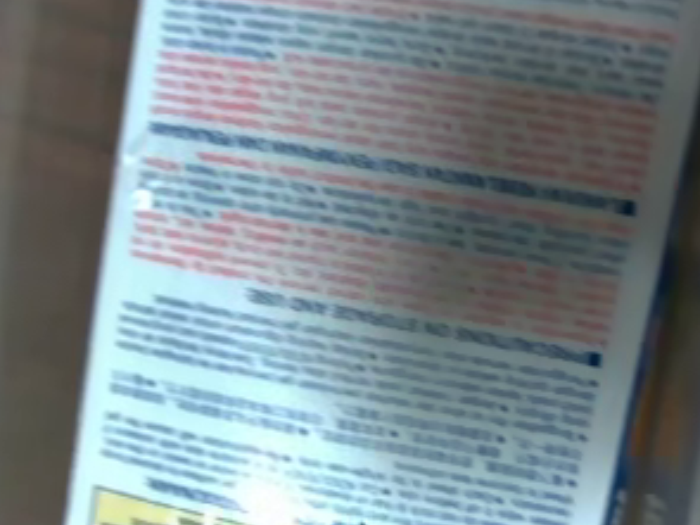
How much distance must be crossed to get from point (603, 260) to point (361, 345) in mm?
45

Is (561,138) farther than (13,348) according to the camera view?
No

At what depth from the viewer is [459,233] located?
0.135 meters

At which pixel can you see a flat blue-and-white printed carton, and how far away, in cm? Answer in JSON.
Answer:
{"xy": [385, 298], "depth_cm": 13.8}

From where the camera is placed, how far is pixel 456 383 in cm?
13.5

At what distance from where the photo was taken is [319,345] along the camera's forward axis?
140 mm

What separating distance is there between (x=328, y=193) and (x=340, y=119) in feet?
0.043

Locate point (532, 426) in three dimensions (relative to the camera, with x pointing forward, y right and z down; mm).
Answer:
(133, 32, 29)

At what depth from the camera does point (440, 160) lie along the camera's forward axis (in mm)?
135

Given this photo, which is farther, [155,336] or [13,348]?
[13,348]

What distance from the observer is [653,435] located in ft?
0.521

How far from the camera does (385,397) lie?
0.138 m

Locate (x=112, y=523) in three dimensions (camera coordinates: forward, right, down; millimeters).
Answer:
(147, -46, 51)

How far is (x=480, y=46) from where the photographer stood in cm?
13.4

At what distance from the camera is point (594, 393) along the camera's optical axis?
0.430 feet

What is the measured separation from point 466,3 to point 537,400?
0.228 ft

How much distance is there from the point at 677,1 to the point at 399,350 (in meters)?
0.074
